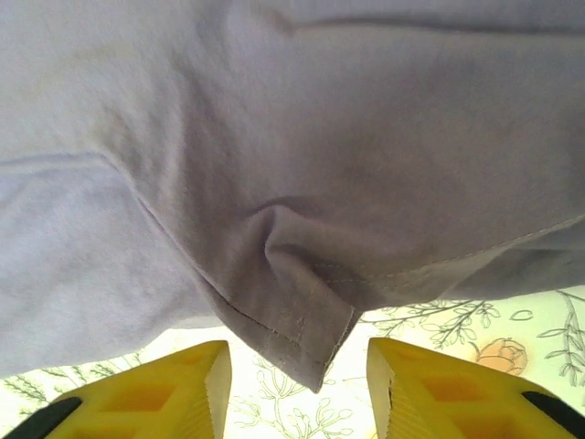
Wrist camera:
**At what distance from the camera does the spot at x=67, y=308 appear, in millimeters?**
Close to 166 mm.

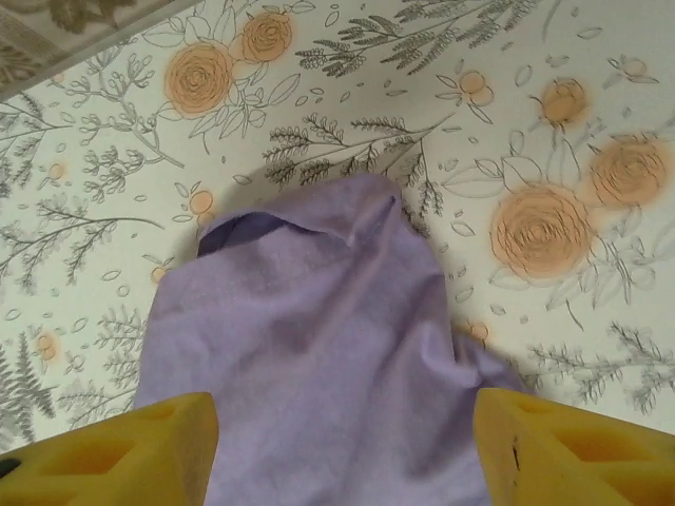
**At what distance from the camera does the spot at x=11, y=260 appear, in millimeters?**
Close to 229 mm.

